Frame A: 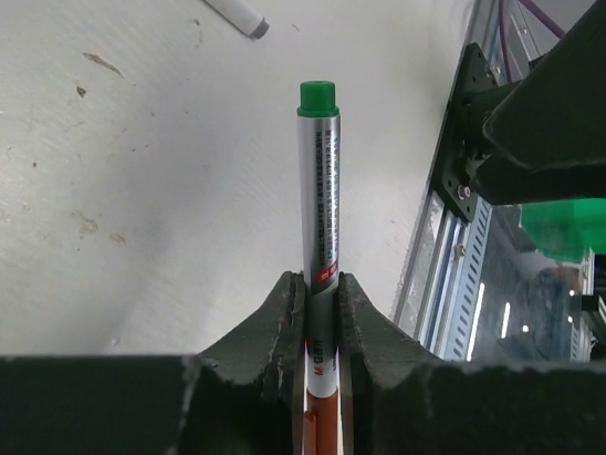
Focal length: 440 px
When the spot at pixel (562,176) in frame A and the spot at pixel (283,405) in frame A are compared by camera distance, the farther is the spot at pixel (562,176) in frame A.
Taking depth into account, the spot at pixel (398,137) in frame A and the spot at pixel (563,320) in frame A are 0.467 m apart.
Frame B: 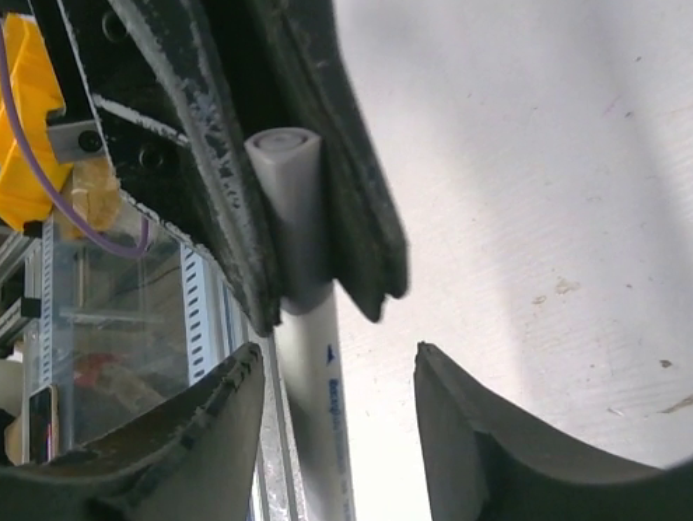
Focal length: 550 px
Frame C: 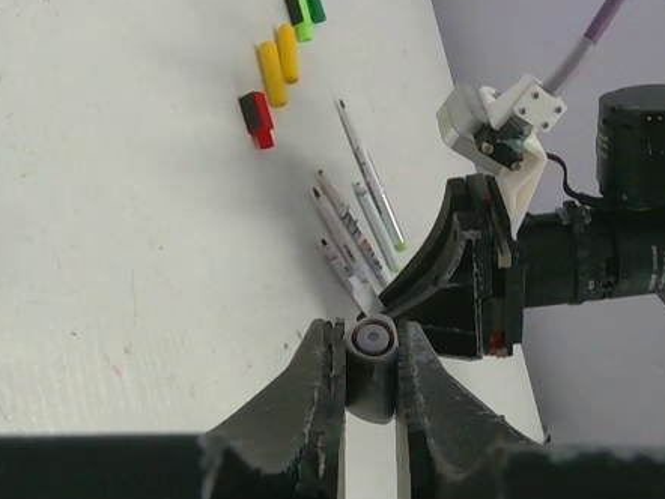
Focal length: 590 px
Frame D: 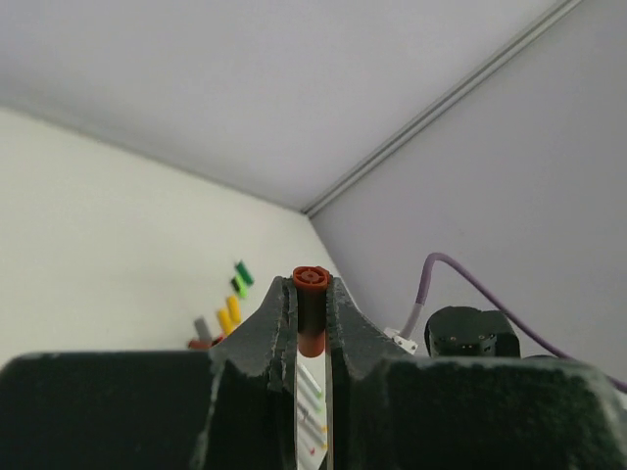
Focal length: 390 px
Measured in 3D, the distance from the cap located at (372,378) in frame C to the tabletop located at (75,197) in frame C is 0.179 m.
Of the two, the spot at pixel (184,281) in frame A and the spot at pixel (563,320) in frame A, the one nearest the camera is the spot at pixel (184,281) in frame A.
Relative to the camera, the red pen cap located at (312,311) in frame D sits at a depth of 0.129 m.
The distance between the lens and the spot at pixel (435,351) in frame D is 0.326 m.
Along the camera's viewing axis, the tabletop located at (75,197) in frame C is 0.253 m out.
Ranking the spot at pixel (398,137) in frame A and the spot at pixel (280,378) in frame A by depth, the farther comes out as the spot at pixel (398,137) in frame A.
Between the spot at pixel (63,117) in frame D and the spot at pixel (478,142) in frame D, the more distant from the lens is the spot at pixel (478,142) in frame D.
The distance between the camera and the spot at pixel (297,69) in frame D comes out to 0.625 m.
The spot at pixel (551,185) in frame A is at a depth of 0.143 m.
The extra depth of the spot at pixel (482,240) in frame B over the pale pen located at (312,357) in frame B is 0.183 m.
